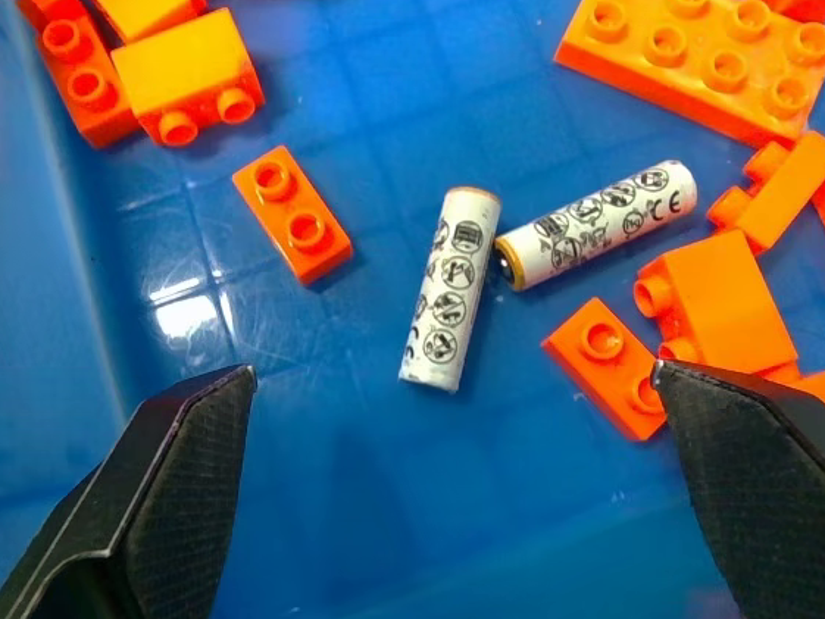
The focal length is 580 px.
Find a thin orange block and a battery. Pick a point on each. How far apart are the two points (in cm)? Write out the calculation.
Thin orange block: at (597, 350), depth ~ 13.0 cm
Battery: at (646, 202), depth ~ 13.4 cm
Offset in the image plane ~ 3.7 cm
Depth offset = 13.4 - 13.0 = 0.4 cm
Straight-line distance = sqrt(offset in the image plane**2 + depth offset**2) = sqrt(3.7**2 + 0.4**2) = 3.7 cm
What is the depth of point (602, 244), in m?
0.13
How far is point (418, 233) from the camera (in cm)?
14.3
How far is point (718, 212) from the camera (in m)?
0.14
